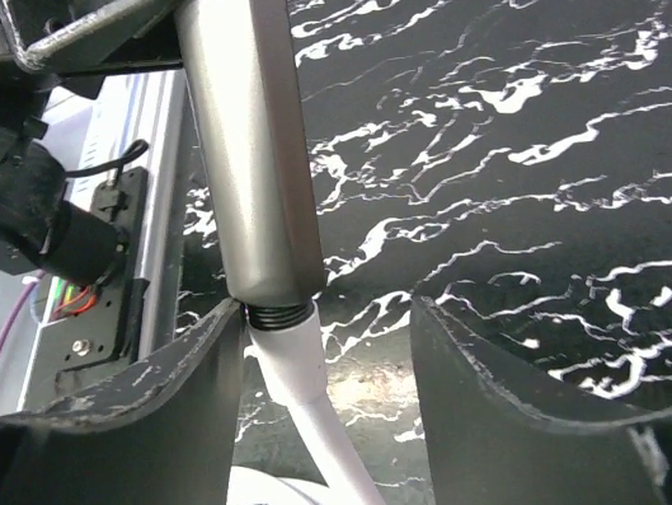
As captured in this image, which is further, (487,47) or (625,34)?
(487,47)

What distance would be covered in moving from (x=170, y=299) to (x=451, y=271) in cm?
23.6

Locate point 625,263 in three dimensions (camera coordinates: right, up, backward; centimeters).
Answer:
(15.5, -0.6, -26.5)

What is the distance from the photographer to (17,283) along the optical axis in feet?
1.73

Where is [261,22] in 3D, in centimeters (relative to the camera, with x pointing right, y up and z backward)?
(-1.7, 5.3, -11.2)

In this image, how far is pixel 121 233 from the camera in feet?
1.49

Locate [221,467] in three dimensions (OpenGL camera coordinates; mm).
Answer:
(-27, -50, -117)

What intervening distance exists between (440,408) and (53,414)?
7.6 cm

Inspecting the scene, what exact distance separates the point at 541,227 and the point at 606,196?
3.9 centimetres

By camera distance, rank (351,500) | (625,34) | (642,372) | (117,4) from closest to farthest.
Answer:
1. (117,4)
2. (351,500)
3. (642,372)
4. (625,34)

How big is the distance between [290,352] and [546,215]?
21.0 cm

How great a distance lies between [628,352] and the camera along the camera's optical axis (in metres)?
0.25

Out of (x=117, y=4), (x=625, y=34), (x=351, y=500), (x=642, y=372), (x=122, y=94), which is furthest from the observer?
(x=122, y=94)

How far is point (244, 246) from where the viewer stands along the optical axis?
5.29 inches

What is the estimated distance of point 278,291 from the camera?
13.6cm

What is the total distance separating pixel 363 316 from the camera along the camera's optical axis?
324 millimetres

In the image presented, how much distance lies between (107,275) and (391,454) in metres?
0.29

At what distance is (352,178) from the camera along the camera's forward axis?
1.233ft

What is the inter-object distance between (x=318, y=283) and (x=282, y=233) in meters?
0.02

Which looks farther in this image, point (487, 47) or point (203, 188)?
point (203, 188)

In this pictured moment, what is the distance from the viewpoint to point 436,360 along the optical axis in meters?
0.11

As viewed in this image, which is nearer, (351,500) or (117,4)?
(117,4)

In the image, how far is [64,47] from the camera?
0.436ft
